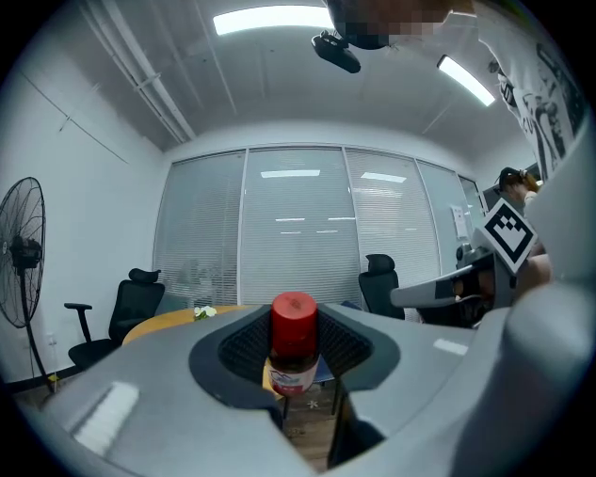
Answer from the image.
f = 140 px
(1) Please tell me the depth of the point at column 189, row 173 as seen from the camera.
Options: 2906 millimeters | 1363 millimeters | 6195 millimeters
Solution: 1363 millimeters
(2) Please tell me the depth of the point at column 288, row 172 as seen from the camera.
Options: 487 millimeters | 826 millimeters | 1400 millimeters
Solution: 1400 millimeters
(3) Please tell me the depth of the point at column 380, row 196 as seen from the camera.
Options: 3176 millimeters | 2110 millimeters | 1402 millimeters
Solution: 1402 millimeters
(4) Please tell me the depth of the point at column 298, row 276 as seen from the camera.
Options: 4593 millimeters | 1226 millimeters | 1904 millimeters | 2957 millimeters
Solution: 1226 millimeters
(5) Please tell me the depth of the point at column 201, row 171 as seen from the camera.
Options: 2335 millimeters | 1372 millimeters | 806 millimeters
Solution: 1372 millimeters
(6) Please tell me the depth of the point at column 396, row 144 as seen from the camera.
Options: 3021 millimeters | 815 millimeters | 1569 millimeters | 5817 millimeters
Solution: 1569 millimeters
